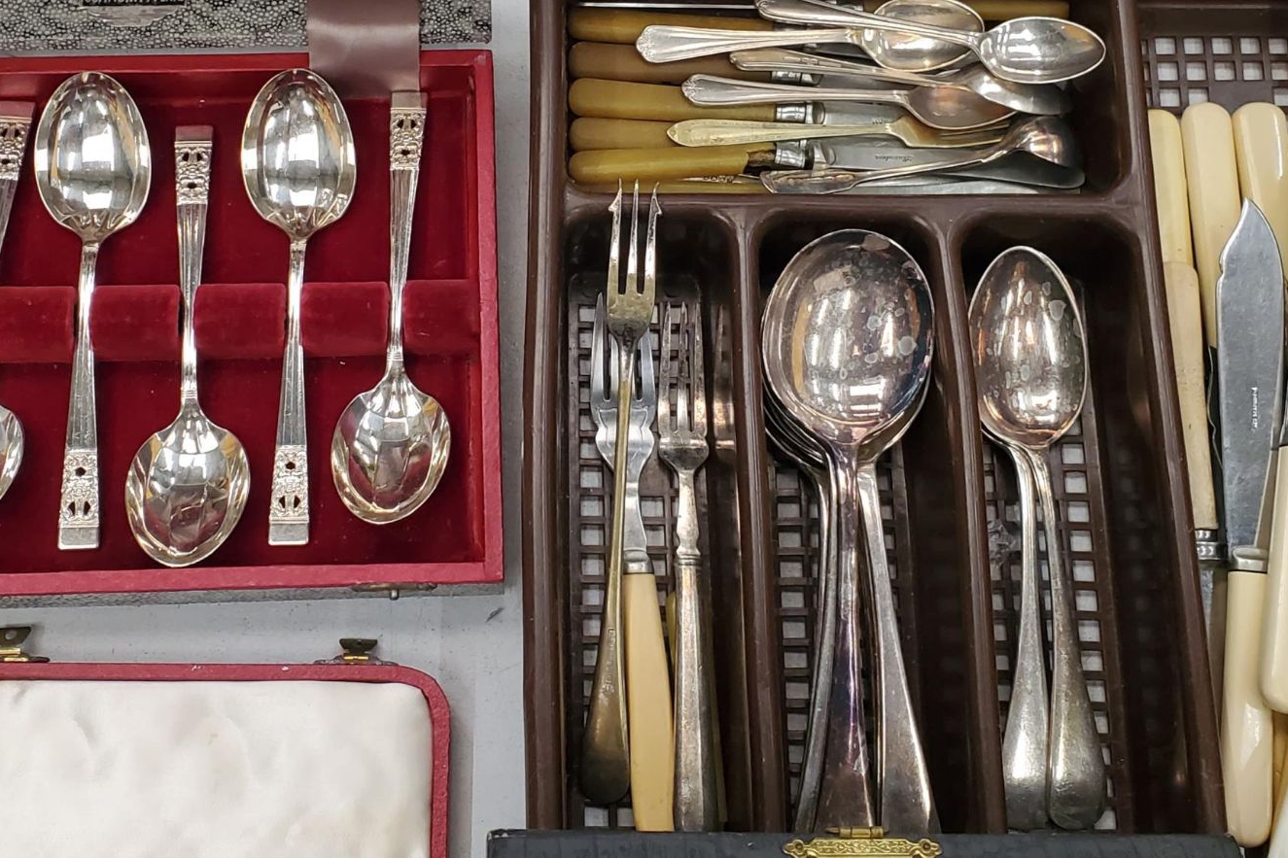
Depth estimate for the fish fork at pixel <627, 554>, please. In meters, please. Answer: 0.582 m
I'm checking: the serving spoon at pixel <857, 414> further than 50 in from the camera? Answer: No
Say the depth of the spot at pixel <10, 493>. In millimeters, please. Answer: 624 mm
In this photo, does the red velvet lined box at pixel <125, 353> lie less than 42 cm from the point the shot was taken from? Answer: No
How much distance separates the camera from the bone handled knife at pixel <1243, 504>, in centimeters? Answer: 58.7 cm
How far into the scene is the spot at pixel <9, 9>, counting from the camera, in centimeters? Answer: 65.0 cm
